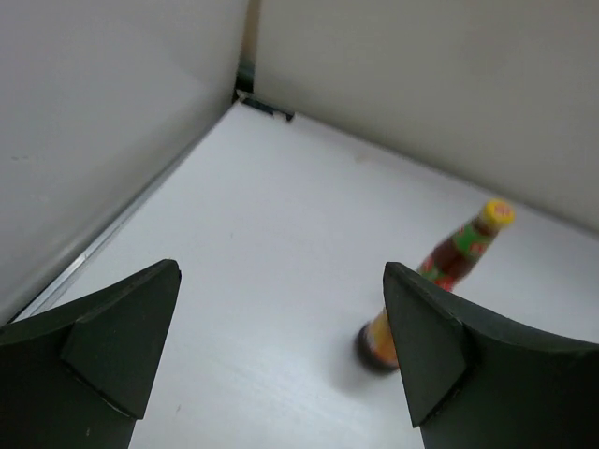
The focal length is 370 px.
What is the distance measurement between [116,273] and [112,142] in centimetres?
17.4

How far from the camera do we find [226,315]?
46.2 cm

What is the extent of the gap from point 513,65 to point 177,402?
25.77 inches

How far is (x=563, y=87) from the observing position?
549 mm

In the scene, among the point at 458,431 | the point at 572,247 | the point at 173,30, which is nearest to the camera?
the point at 458,431

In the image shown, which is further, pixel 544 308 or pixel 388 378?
pixel 544 308

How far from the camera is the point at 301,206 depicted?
0.595 meters

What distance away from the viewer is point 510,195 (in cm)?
70.9

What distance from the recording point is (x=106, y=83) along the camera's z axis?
42.8 centimetres

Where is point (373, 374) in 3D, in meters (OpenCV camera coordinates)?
(0.100, 0.181, 0.451)

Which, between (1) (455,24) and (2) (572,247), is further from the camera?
(2) (572,247)

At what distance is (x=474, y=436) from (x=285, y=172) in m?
0.578

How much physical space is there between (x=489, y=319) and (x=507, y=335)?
0.039 feet

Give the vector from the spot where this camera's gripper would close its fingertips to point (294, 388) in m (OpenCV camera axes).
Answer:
(0.008, 0.170, 0.276)

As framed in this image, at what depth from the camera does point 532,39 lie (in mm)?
522

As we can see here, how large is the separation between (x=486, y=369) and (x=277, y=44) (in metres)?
0.716

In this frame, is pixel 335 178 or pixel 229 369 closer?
pixel 229 369

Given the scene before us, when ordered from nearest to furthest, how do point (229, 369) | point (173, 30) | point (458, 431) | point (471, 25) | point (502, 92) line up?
point (458, 431) → point (229, 369) → point (173, 30) → point (471, 25) → point (502, 92)

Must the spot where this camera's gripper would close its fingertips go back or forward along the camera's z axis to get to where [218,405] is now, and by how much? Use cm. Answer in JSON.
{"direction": "forward", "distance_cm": 25.0}

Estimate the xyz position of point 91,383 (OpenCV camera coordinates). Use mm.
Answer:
(-49, 38, 88)

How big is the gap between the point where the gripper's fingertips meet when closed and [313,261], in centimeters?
38.9

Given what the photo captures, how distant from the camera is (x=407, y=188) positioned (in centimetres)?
66.8

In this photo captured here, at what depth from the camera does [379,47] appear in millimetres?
613

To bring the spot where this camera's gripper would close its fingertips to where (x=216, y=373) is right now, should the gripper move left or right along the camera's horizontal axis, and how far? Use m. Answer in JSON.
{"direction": "left", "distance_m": 0.081}

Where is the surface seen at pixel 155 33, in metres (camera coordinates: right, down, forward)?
(-0.174, -0.249, 0.465)

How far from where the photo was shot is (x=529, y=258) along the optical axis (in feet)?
2.035

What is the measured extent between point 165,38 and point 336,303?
1.390 feet
